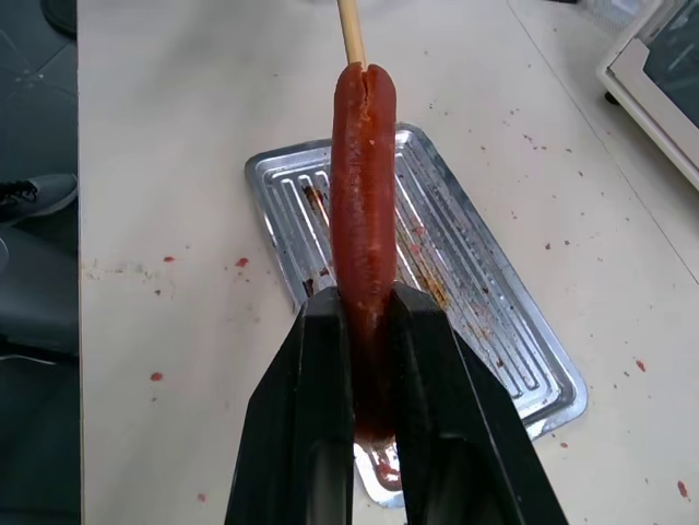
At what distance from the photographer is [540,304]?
0.918 ft

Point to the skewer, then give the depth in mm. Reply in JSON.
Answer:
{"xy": [351, 28], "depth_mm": 122}

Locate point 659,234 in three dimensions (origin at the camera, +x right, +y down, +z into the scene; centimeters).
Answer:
(24.3, -2.2, 32.5)

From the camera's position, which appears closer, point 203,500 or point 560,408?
point 203,500

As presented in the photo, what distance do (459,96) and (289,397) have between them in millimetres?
354

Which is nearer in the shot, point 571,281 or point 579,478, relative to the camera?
point 579,478

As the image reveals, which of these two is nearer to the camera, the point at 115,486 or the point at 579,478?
the point at 115,486

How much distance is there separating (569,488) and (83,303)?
0.934ft

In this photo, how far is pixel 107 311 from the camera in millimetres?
238

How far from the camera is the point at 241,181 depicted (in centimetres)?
28.9

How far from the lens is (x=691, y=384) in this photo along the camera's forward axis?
26.9 centimetres

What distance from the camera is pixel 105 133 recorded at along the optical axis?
29.2 centimetres

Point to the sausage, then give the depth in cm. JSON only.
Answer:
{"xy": [362, 197], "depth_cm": 9.4}

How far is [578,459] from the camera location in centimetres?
23.7

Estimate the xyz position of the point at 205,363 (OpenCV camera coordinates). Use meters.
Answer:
(-0.074, 0.054, 0.233)

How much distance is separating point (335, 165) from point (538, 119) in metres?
0.332

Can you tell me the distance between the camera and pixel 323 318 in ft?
0.261

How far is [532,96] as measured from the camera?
14.93 inches
